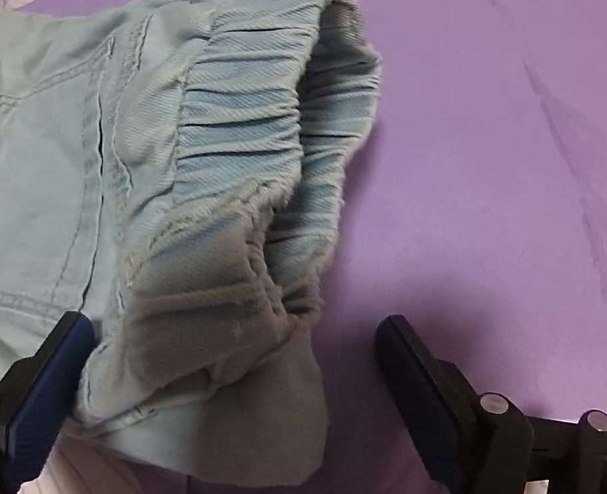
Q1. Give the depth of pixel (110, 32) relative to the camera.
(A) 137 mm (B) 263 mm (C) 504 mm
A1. A

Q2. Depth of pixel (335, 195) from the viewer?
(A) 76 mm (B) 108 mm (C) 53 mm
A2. B

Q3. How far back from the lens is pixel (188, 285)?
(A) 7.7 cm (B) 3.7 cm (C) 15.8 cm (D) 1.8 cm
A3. A

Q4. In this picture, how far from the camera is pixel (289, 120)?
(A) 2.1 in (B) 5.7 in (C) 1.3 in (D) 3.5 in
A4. D

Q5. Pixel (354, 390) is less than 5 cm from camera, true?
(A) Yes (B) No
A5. B

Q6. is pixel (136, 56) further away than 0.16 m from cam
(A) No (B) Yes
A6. A

